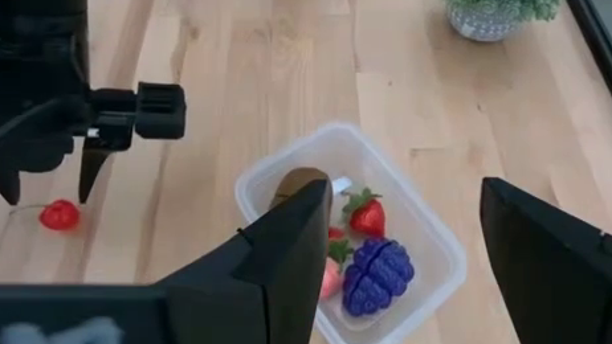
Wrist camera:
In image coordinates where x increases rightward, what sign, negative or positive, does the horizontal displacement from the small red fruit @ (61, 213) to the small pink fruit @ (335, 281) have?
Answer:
positive
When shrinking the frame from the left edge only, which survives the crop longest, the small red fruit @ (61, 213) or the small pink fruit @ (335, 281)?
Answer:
the small pink fruit
